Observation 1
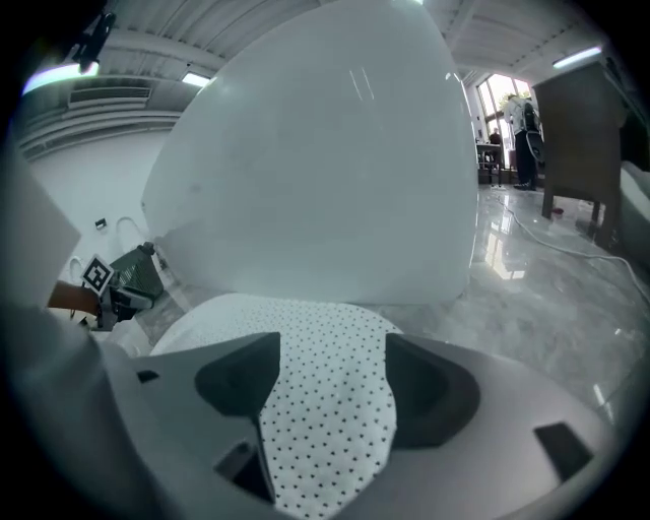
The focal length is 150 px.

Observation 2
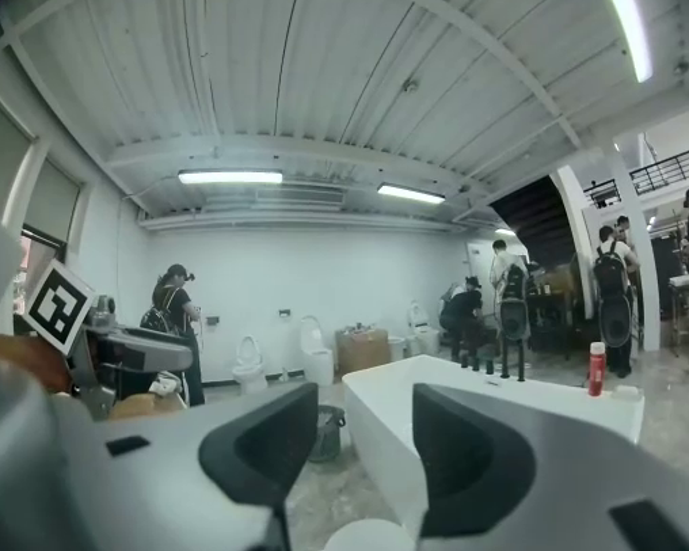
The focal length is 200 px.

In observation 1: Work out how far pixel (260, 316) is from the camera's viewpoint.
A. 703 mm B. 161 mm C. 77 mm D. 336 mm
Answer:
D
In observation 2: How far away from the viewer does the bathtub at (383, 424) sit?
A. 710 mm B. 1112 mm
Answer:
A
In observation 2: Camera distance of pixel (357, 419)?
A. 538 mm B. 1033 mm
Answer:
B
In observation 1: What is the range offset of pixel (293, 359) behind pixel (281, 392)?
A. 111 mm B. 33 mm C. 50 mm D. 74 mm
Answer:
C
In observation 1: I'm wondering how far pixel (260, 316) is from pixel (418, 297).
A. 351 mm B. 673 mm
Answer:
A
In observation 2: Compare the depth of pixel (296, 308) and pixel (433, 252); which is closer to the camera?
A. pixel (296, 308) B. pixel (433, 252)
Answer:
A
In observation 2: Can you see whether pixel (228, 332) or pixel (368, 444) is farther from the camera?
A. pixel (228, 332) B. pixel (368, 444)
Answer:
A
